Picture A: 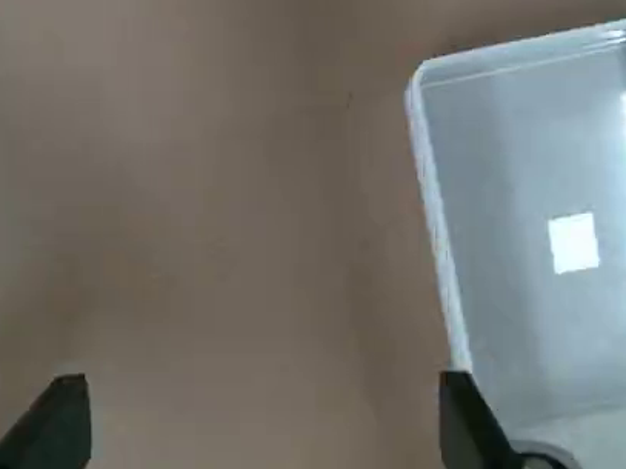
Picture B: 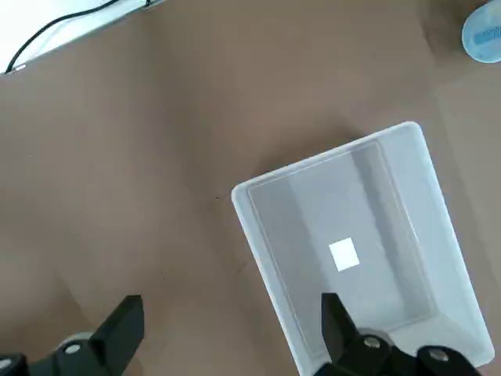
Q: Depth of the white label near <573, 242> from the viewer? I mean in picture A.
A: roughly 476 mm
